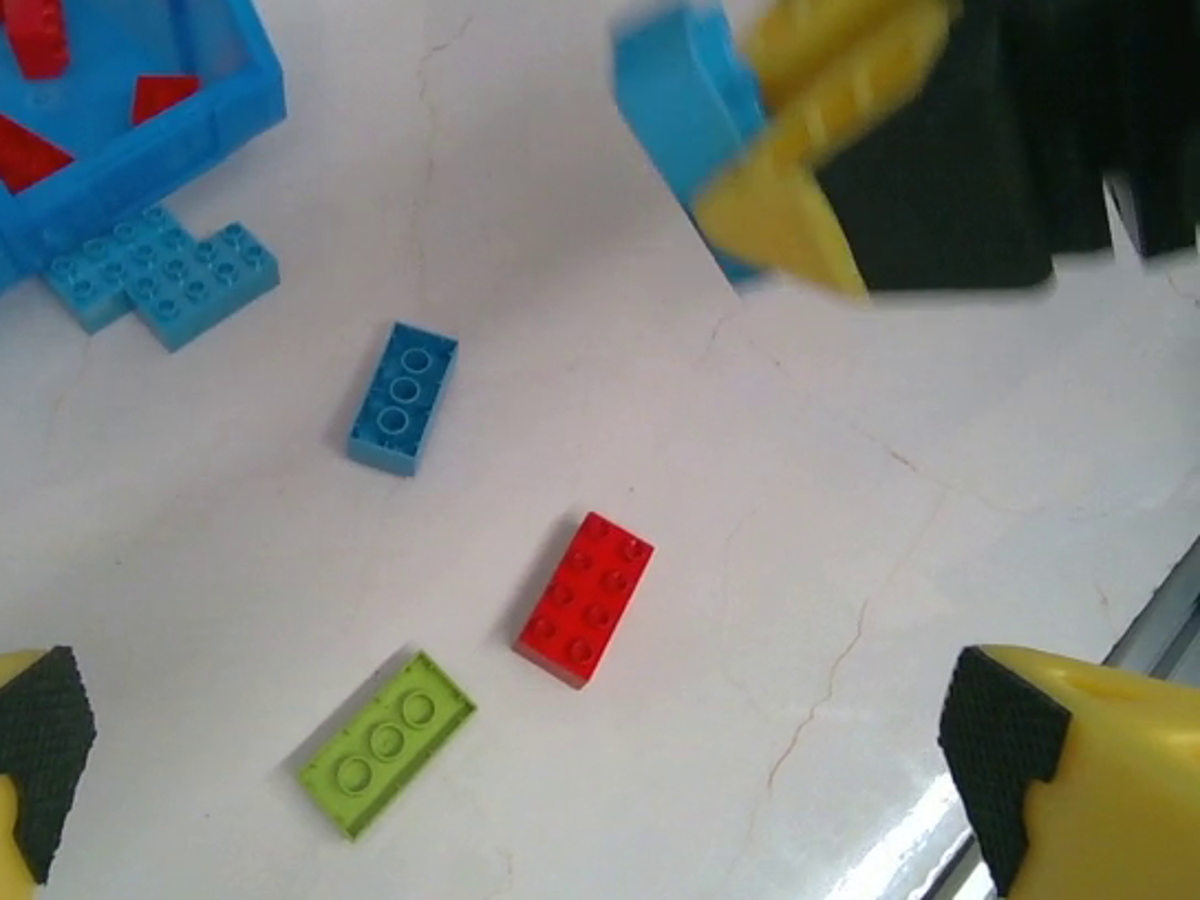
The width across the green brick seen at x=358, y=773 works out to 0.03 metres.
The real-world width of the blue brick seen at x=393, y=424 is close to 0.03 metres.
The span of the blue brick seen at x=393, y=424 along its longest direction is 0.07 metres.
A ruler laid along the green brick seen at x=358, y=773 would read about 0.06 metres.
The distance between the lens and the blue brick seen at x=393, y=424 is 0.38 metres.
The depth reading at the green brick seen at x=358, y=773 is 0.31 metres.
